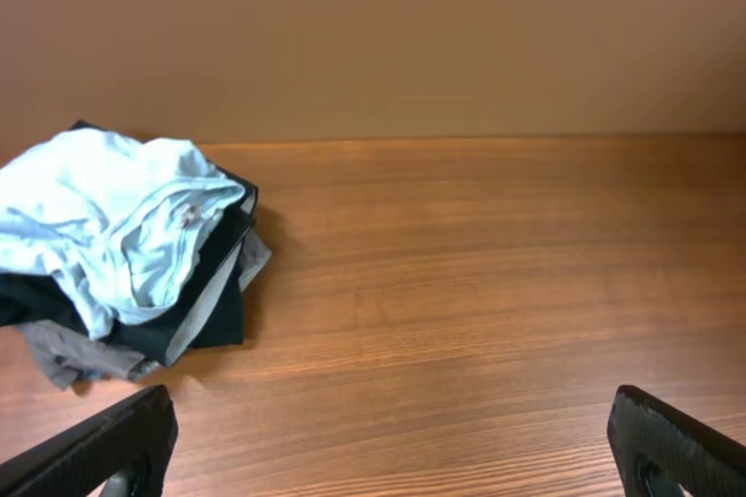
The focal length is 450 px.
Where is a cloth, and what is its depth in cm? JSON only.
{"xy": [96, 214], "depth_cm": 42.2}
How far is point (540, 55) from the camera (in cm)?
64.7
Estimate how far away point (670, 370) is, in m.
0.596
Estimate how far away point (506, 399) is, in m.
0.546
